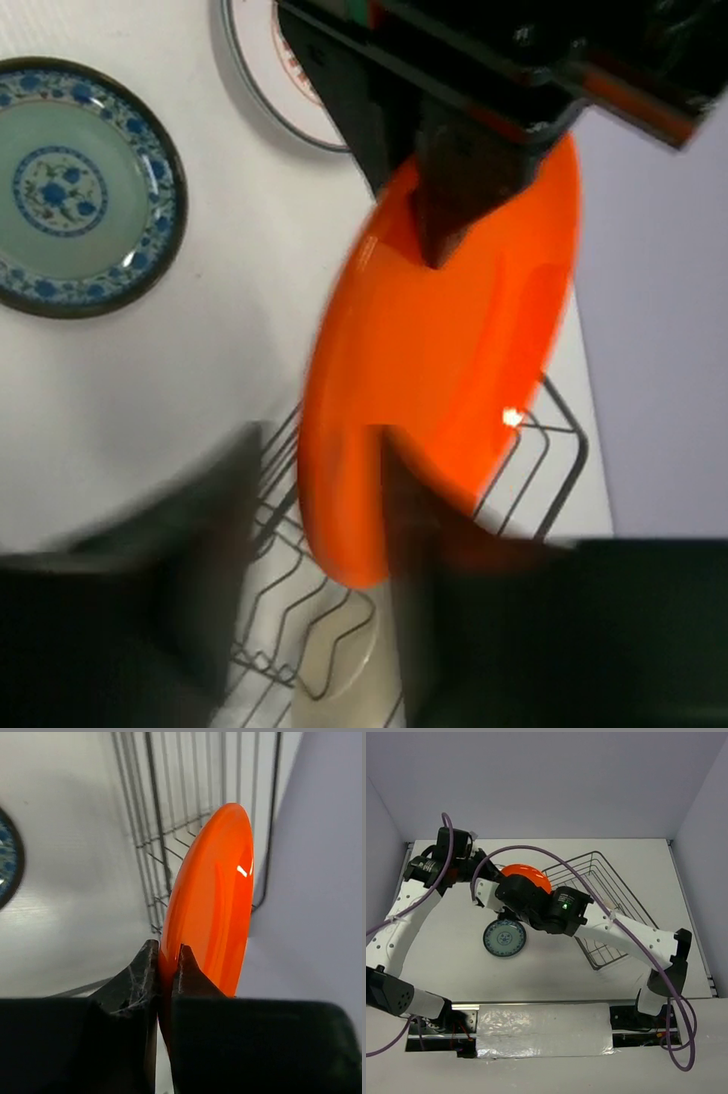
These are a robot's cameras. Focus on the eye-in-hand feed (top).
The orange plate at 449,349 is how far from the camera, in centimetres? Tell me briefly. Around 22.8 cm.
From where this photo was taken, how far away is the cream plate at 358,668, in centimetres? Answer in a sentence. Its depth is about 43.0 cm.
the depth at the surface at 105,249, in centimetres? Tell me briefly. Depth: 37.7 cm.
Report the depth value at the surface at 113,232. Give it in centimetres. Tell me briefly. Estimated at 37.8 cm.
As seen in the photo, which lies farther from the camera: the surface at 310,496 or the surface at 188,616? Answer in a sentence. The surface at 310,496 is farther.
